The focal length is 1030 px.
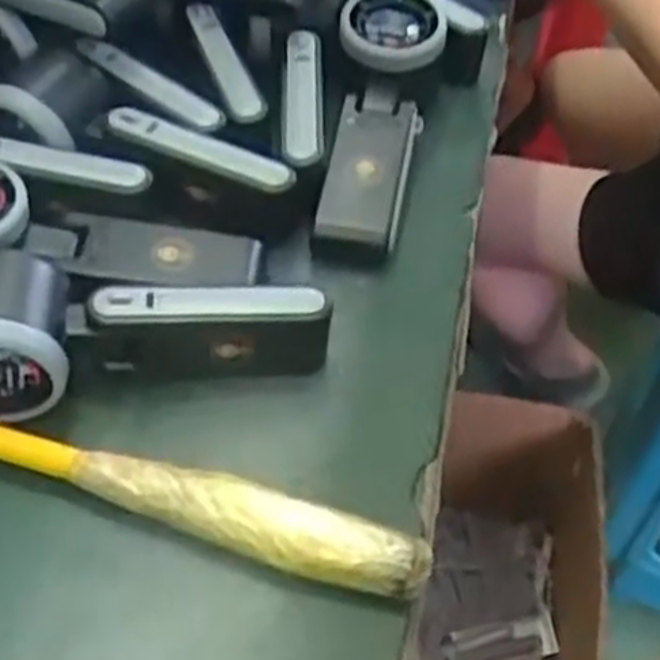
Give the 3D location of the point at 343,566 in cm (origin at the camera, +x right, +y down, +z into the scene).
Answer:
(0.5, 8.8, 39.2)

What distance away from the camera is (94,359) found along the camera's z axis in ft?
1.462

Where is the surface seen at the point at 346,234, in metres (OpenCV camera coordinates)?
(0.008, -0.047, 0.509)

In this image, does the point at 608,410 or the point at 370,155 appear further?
the point at 608,410

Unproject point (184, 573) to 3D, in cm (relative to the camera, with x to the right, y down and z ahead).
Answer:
(-5.6, 9.3, 40.5)

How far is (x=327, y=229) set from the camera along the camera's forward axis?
50.6cm

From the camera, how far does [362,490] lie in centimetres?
48.8

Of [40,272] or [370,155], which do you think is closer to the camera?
[40,272]

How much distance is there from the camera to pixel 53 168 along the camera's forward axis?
490 mm

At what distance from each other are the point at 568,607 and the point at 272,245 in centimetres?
72.5

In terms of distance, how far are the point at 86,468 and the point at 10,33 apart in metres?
0.261

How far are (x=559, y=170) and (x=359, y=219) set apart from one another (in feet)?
1.556

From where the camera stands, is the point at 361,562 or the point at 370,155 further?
the point at 370,155

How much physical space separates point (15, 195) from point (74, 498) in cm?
13.9

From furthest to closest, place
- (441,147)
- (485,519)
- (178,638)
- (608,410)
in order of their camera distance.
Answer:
(608,410), (485,519), (441,147), (178,638)

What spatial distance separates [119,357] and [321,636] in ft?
0.473

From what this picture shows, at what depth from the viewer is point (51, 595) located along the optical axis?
40.2 centimetres

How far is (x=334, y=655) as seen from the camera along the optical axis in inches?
15.35

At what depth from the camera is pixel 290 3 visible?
1.817 ft

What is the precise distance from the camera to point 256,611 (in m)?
0.396

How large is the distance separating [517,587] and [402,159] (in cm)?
75.8

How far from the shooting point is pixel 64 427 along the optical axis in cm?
45.6

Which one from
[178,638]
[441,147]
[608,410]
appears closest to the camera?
[178,638]
